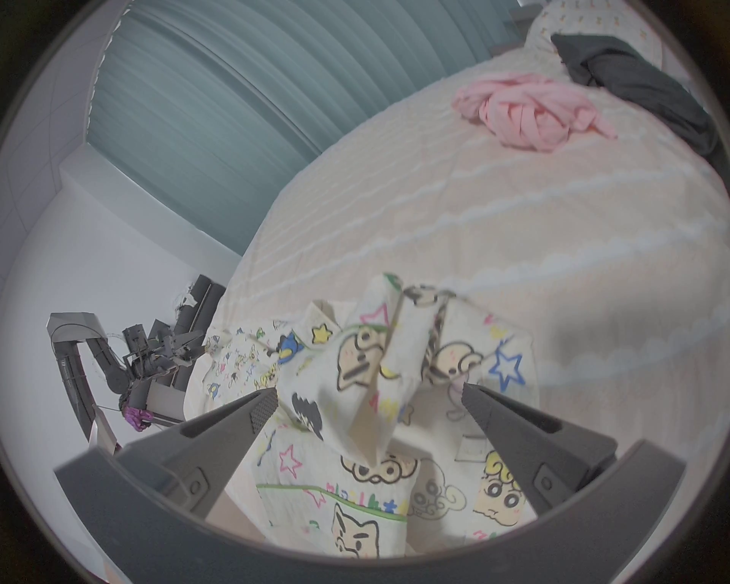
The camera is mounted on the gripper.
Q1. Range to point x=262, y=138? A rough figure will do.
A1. ~106 cm

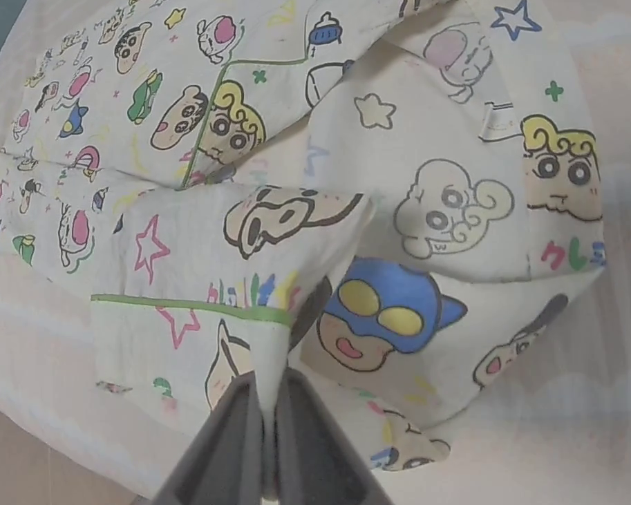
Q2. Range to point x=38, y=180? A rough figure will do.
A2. ~26 cm

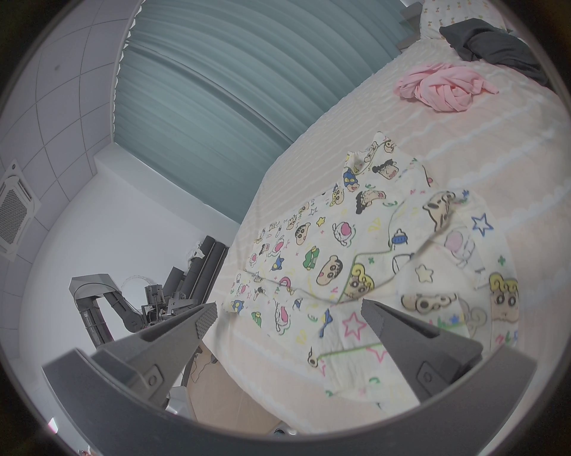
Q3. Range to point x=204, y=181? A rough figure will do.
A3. ~191 cm

